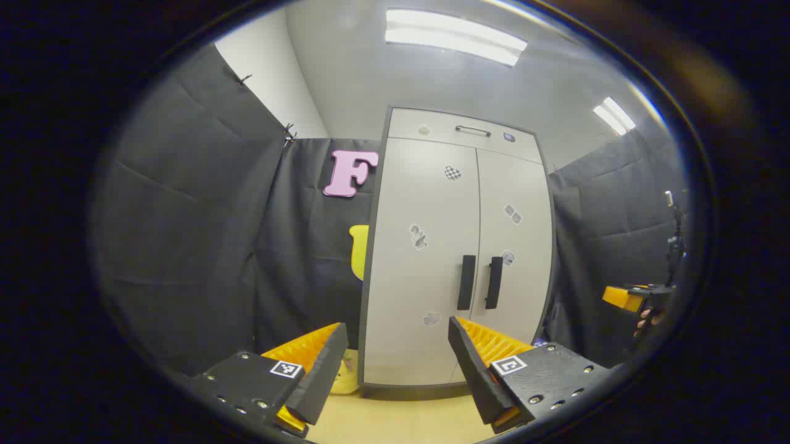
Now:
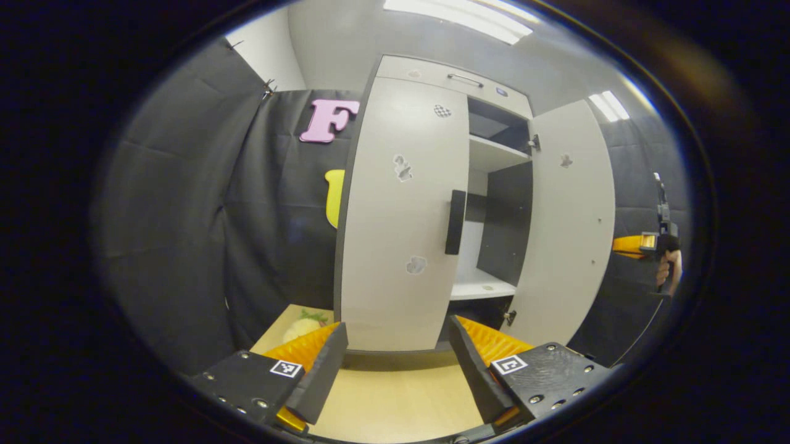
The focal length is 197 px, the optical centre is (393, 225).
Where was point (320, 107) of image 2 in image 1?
[340, 159]
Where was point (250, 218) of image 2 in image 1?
[280, 266]
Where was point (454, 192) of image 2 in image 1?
[465, 257]
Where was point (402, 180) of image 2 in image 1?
[418, 248]
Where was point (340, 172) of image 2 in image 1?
[364, 228]
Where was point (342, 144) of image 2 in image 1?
[364, 199]
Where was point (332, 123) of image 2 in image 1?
[353, 177]
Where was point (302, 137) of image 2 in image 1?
[326, 190]
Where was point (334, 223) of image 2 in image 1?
[360, 276]
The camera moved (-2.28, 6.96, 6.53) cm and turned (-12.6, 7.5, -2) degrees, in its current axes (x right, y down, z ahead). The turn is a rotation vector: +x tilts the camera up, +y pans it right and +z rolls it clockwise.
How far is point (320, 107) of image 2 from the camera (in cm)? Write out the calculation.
Match in image 1: (340, 159)
Lens distortion: too large to triangulate
Depth ≈ 92.7 cm
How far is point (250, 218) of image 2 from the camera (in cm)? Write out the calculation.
Match in image 1: (280, 266)
Lens distortion: too large to triangulate
Depth ≈ 81.9 cm
